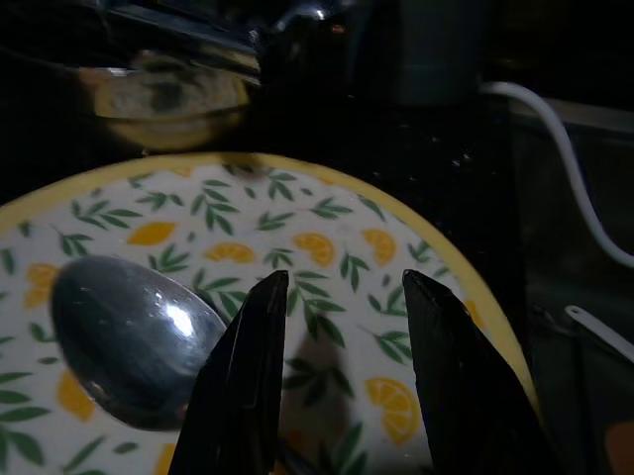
does the spot at <201, 295> exceed 9 in in distance from the camera
Write 1 for yes and 0 for no.

0

How much farther into the scene does the plate near <327, 223> lie than the spot at <123, 349>?

Roughly 2.2 in farther from the camera.

how far away is the big metal spoon near <135, 335> from the camera in this shot

Its depth is about 4.8 in.

Distance of the spot at <362, 309> from the lens?

I'd estimate 5.8 in.

